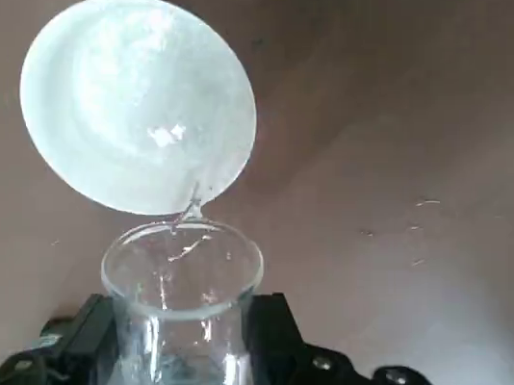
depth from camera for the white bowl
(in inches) 8.5 inches.
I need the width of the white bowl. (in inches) 4.5 inches.
